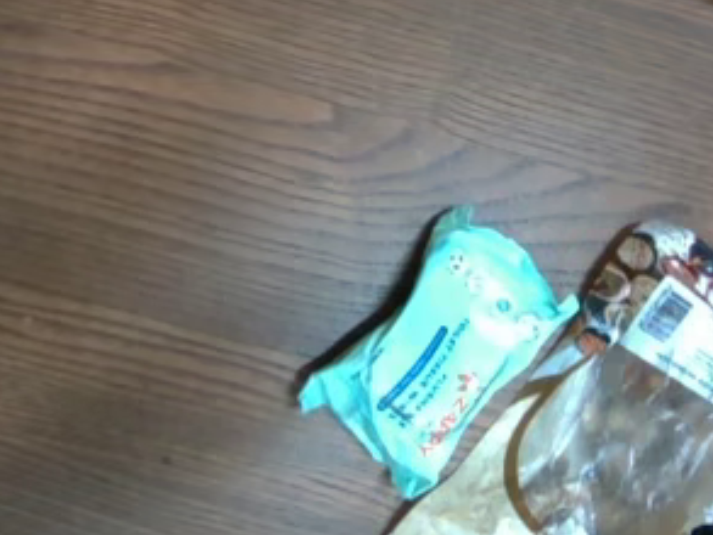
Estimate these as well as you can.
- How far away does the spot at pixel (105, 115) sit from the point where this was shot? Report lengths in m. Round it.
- 0.37 meters
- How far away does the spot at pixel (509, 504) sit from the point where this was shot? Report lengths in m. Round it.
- 0.37 meters
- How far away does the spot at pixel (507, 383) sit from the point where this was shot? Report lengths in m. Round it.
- 0.39 meters
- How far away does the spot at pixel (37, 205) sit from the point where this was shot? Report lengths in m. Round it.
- 0.37 meters
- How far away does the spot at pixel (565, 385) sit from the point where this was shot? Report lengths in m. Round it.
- 0.38 meters
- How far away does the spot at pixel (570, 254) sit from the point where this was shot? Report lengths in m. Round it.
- 0.40 meters
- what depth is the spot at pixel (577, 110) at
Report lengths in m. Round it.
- 0.41 meters
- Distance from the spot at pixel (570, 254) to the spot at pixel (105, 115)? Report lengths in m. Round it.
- 0.24 meters
